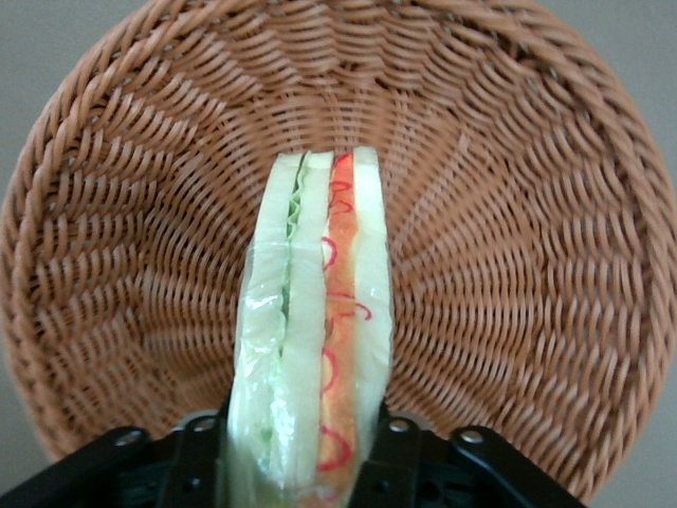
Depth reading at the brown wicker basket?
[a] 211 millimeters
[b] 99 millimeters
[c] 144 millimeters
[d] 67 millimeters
a
